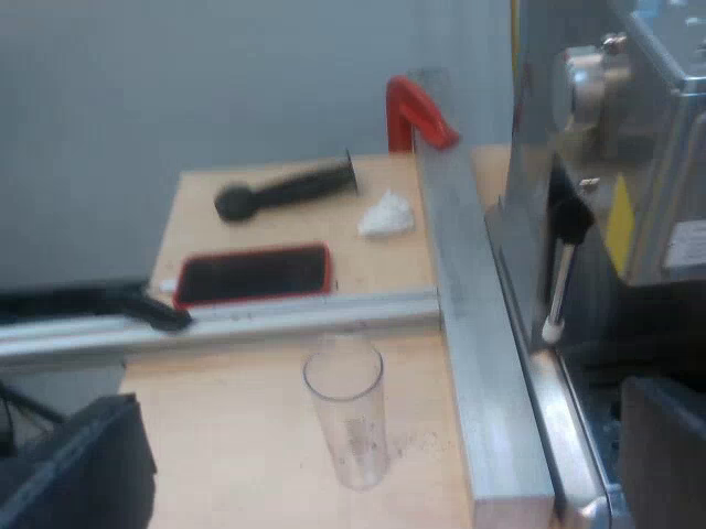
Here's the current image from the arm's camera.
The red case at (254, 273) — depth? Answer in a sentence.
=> It's 63.5cm away.
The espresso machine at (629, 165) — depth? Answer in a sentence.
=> It's 28.2cm away.
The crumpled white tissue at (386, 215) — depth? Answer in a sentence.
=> It's 66.9cm away.
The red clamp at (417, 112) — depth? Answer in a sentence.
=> It's 70.8cm away.
